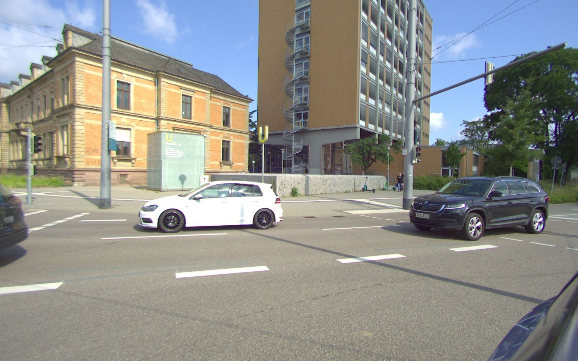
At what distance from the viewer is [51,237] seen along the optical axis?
694cm

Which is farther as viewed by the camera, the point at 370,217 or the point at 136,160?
the point at 136,160

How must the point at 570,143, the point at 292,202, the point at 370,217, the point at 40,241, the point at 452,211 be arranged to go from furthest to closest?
the point at 570,143 → the point at 292,202 → the point at 370,217 → the point at 452,211 → the point at 40,241

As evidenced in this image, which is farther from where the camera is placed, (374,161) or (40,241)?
(374,161)

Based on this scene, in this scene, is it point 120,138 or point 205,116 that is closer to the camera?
point 120,138

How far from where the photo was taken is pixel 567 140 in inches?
1527

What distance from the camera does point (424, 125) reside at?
6771 centimetres

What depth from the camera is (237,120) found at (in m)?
38.7

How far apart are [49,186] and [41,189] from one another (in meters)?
2.20

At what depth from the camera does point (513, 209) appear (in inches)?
326

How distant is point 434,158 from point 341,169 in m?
11.9

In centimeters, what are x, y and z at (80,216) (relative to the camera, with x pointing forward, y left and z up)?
(1059, 726, -135)

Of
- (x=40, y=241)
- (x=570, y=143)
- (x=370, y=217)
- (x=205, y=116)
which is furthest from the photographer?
(x=570, y=143)

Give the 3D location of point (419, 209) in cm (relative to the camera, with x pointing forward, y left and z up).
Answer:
(839, -378, -87)

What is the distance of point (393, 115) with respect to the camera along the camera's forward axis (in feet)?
166

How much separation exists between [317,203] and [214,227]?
323 inches

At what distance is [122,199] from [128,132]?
1443cm

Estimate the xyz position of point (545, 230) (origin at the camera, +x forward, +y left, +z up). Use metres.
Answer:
(8.95, -7.80, -1.55)

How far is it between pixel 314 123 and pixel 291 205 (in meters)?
29.6

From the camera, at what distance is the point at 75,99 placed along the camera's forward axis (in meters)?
24.5

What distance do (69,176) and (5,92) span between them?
111 ft

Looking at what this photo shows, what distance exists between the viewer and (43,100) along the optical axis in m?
31.8

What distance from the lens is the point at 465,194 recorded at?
8.18m
